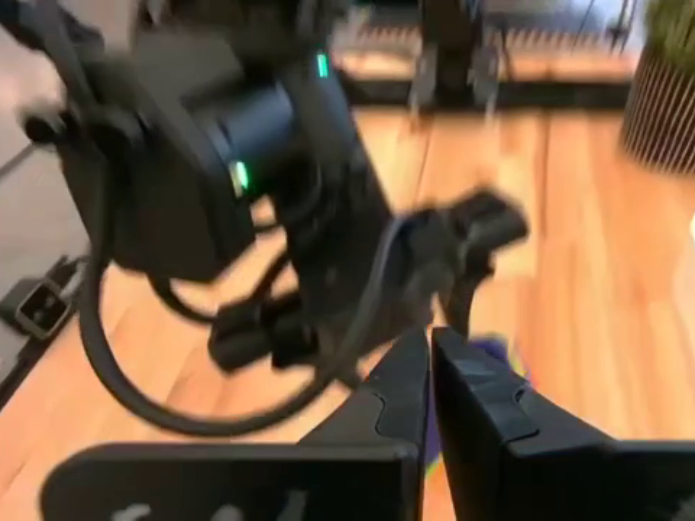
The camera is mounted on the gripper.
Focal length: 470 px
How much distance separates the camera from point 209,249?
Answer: About 0.16m.
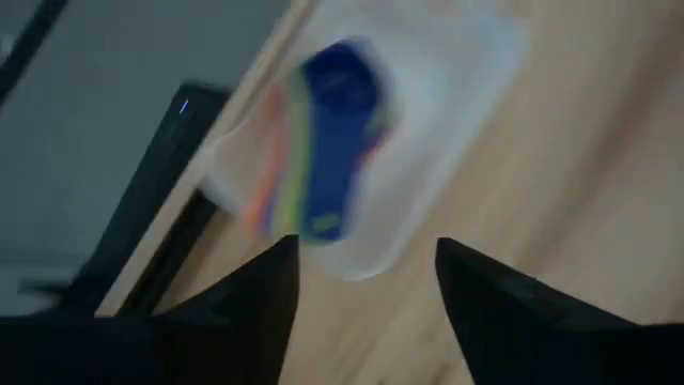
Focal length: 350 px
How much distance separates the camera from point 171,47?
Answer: About 1.17m.
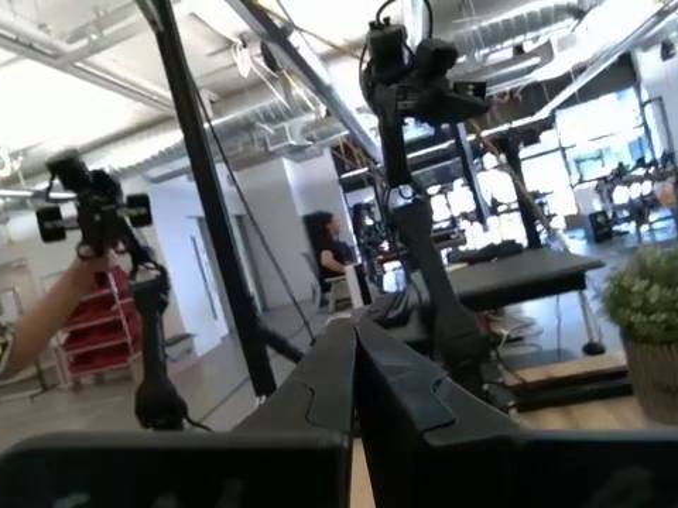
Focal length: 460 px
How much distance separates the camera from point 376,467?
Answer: About 0.08m.
